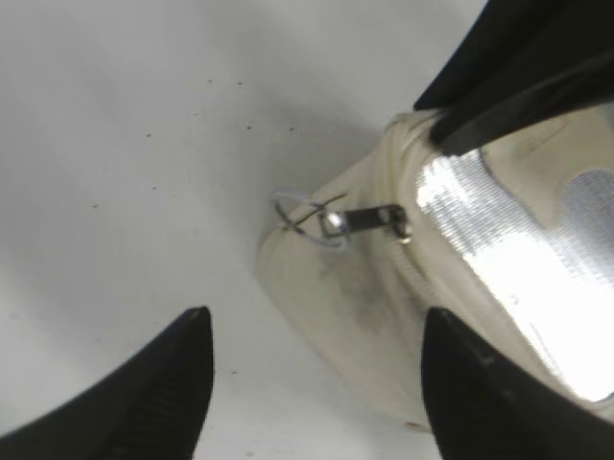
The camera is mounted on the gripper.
What is the distance between the camera and the bag seen at (385, 316), in centimetres?
Answer: Its depth is about 19.4 cm.
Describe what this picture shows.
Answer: A beige, pouch-like item with a metal pull and a thin loop sits on a pale speckled surface, with black gripper fingers at its upper edge and blurry dark fingers in the foreground.
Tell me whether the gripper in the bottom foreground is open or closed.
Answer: It is open, with its two fingers apart.
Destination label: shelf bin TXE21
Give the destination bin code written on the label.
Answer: The destination bin code is TXE21.
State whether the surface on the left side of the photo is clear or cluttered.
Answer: Clear, apart from small specks
